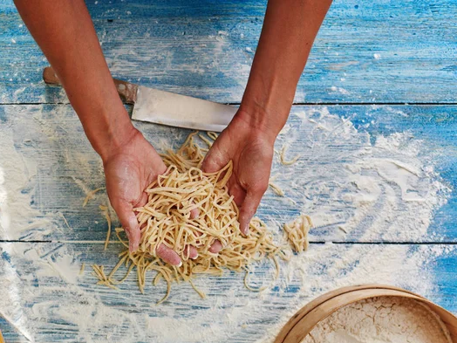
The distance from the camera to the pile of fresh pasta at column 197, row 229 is ninety-two centimetres.
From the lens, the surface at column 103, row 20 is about one hundred two centimetres away.
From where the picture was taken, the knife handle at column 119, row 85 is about ninety-nine centimetres away.
